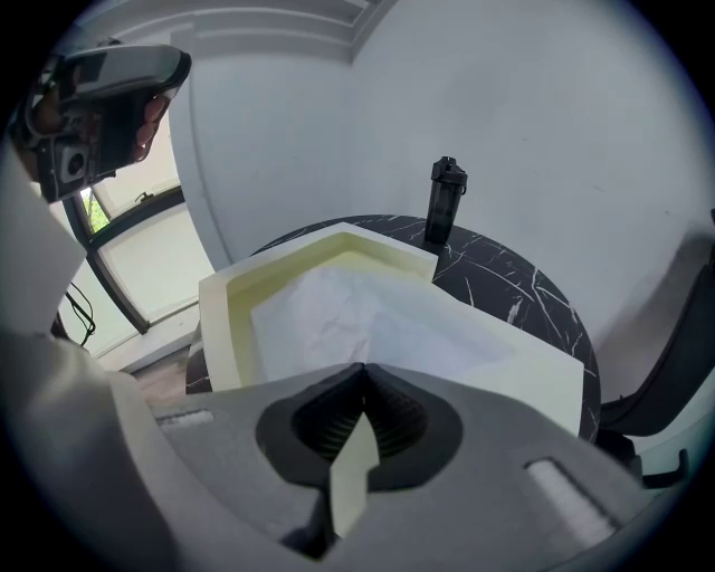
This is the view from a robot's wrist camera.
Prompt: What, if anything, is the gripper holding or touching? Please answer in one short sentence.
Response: The gripper appears to be holding a thin, pale piece of material between its black fingers.

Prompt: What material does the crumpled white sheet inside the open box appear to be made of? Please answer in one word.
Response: Paper

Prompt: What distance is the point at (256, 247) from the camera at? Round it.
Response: It's roughly 100 cm from the lens.

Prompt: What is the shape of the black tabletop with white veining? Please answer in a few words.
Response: Round, with a curved edge

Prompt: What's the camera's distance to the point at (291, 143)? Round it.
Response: Looks like 80 cm.

